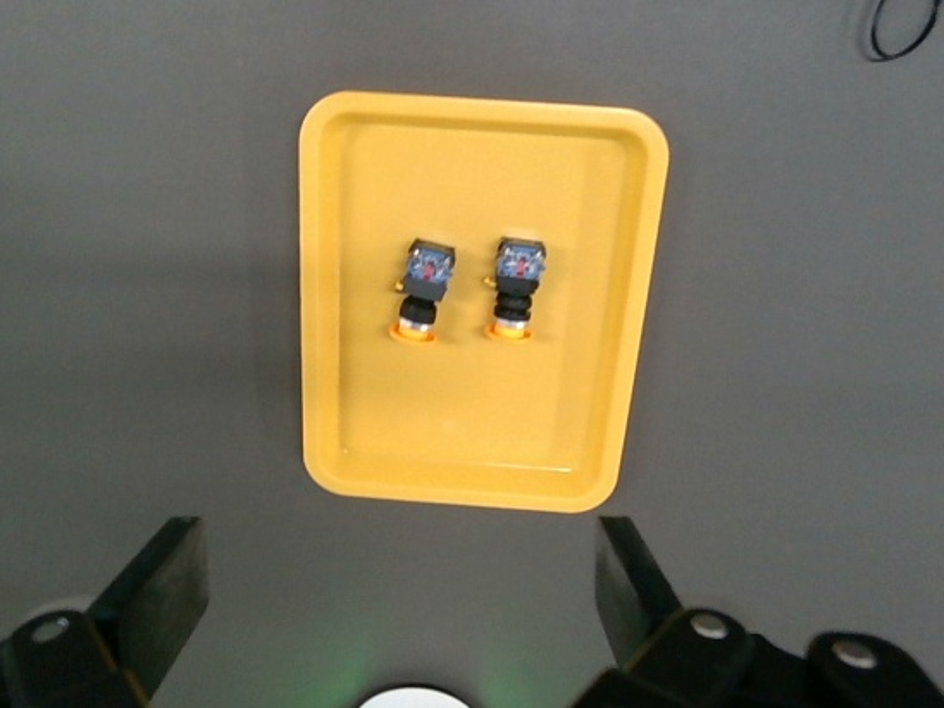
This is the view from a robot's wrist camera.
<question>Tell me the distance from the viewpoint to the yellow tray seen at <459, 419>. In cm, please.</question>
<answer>57.7 centimetres</answer>
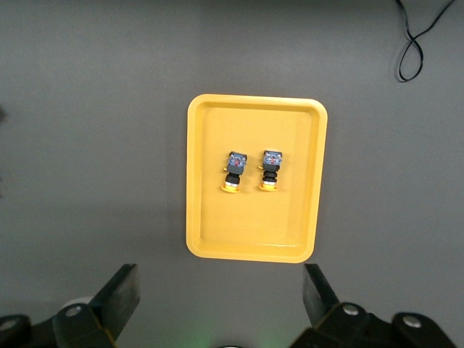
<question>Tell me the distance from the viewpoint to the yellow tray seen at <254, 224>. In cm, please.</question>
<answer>60.0 centimetres</answer>
